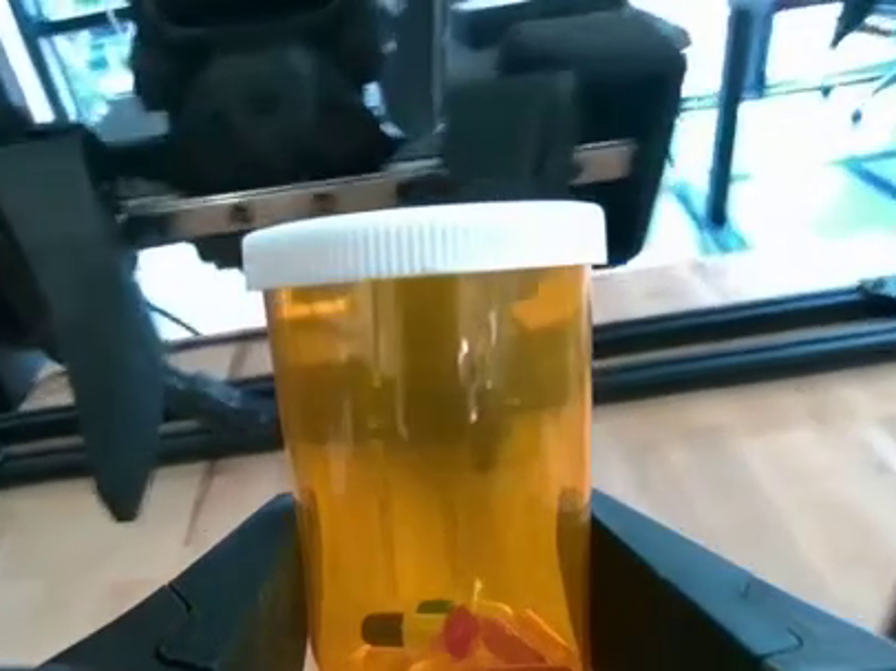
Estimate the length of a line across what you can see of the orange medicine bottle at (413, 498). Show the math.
Physical size ≈ 3.7 cm
Edge pixels: (299, 507), (589, 485)
Size in pixels = √((589 − 299)² + (507 − 485)²) = 291 px
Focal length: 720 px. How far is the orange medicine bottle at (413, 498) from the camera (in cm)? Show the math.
Distance from the camera = focal length × physical size / size in pixels = 720 × 3.7 / 291 = 9.2 cm
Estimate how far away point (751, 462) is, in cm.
43.5
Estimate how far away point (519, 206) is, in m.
0.080
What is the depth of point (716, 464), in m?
0.438
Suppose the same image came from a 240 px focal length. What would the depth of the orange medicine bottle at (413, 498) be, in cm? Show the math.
Distance from the camera = focal length × physical size / size in pixels = 240 × 3.7 / 291 = 3.1 cm
